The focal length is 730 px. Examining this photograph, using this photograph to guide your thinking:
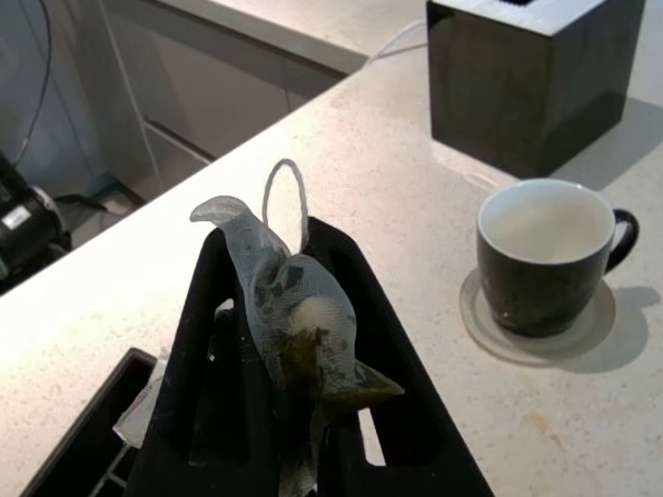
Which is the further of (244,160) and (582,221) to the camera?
(244,160)

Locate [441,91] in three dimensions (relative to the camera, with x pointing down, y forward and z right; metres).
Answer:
(-0.146, 0.710, 0.099)

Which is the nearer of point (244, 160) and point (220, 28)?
point (244, 160)

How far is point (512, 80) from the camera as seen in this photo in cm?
64.4

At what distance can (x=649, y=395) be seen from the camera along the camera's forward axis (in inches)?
21.03

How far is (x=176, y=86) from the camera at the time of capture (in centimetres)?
134.5

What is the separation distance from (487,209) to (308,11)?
0.56 meters

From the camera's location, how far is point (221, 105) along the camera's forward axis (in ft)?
4.16

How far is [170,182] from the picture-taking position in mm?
1661

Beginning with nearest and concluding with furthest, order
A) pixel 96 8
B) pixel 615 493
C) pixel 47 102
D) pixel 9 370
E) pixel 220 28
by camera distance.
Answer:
pixel 615 493, pixel 9 370, pixel 220 28, pixel 96 8, pixel 47 102

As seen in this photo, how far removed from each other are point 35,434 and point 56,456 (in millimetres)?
144

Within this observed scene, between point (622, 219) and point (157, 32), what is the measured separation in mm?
956

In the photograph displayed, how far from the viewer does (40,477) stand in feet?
1.37

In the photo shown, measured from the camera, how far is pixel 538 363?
0.56 meters

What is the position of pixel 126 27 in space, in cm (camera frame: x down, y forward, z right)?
(-42.0, 135.2, -38.9)

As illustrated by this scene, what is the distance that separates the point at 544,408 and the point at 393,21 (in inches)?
22.75

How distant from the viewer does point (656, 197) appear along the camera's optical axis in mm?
669
